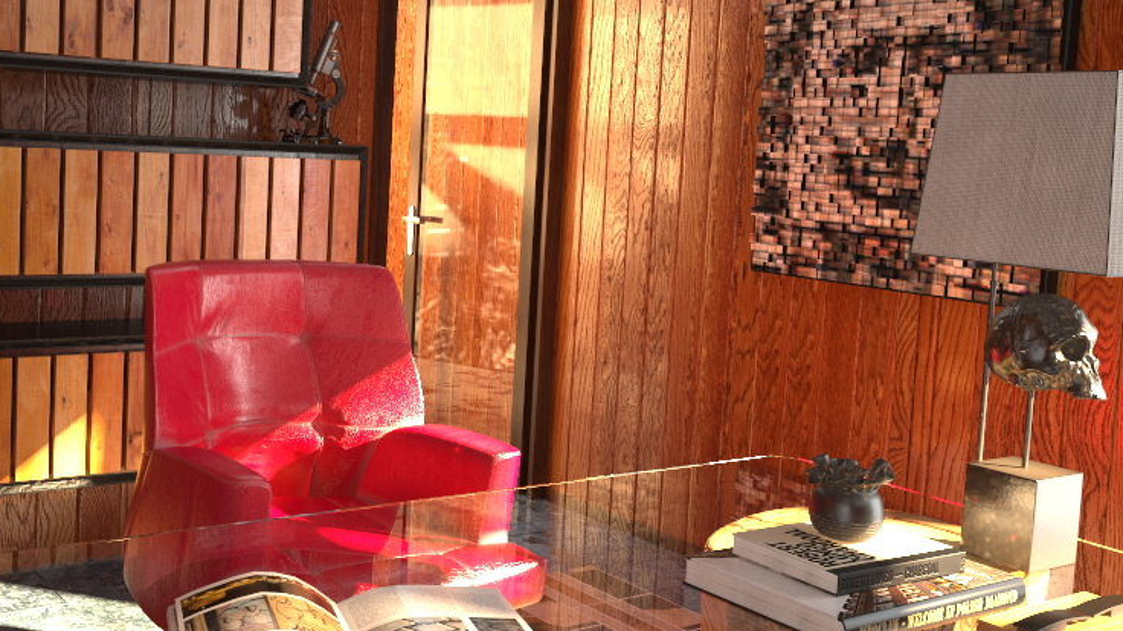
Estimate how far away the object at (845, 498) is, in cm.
188.0
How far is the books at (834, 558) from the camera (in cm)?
186.8
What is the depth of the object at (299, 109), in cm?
382.8
